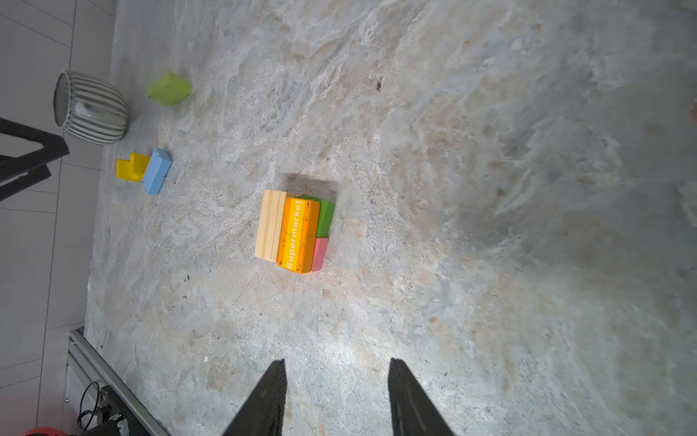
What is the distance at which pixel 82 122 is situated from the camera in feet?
1.269

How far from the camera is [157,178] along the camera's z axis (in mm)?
367

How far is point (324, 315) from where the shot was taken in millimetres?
226

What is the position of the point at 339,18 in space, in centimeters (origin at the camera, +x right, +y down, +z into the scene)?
(0.4, -18.8, 22.7)

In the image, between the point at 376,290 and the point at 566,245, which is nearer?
the point at 566,245

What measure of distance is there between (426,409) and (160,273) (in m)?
0.425

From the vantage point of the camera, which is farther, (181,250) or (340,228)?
(181,250)

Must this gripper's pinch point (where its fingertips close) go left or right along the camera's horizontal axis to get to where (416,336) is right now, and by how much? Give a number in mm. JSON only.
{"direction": "right", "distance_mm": 62}

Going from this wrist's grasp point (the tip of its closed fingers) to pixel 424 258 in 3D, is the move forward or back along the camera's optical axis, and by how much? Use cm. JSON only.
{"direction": "forward", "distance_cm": 9.0}

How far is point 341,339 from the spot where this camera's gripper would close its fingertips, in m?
0.128

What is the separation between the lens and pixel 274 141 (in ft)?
0.864

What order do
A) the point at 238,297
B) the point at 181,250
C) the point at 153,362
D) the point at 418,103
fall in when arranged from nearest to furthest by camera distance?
1. the point at 418,103
2. the point at 238,297
3. the point at 181,250
4. the point at 153,362

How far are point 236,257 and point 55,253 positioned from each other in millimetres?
529

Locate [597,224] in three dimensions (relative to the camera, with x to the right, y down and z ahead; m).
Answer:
(0.148, -0.006, 0.138)

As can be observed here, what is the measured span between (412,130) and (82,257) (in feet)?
2.410

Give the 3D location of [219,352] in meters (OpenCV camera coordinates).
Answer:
(-0.142, 0.134, 0.300)

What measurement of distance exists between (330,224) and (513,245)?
0.138 meters

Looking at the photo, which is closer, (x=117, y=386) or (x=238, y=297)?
(x=238, y=297)

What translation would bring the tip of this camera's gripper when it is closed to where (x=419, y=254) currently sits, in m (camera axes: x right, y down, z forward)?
(0.065, -0.036, 0.092)

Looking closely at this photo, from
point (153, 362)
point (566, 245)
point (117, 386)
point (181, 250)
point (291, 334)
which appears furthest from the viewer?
point (117, 386)

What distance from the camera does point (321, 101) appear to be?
0.771 ft

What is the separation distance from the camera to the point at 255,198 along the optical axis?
0.906 ft

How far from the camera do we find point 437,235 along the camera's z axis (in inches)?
7.09

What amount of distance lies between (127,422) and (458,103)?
595mm

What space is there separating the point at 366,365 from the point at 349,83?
0.230 meters

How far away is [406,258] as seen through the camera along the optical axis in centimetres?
19.1

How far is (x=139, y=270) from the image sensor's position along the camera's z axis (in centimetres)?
40.7
